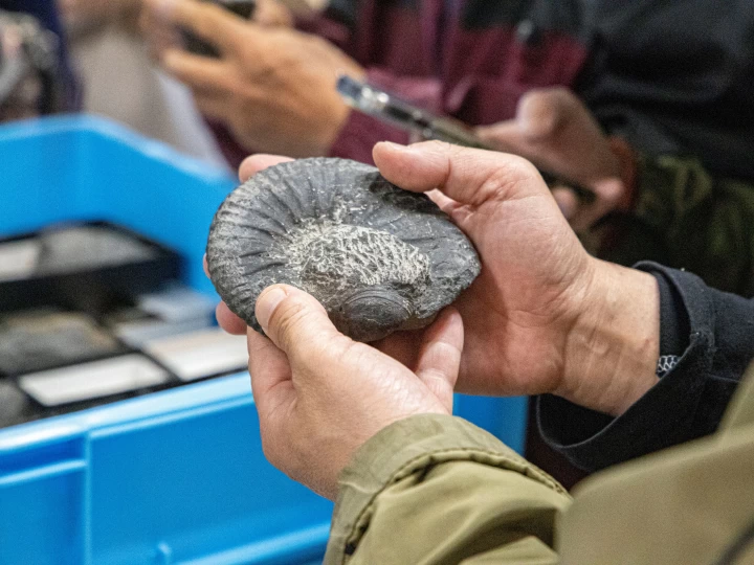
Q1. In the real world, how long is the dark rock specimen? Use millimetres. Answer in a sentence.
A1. Measured along its longest side, the dark rock specimen is about 117 mm.

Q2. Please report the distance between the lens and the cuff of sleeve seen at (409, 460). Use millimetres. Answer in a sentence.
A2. The cuff of sleeve seen at (409, 460) has a depth from the camera of 441 mm.

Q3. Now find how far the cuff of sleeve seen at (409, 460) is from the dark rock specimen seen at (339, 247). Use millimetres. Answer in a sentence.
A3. distance from the dark rock specimen seen at (339, 247) to the cuff of sleeve seen at (409, 460) is roughly 123 mm

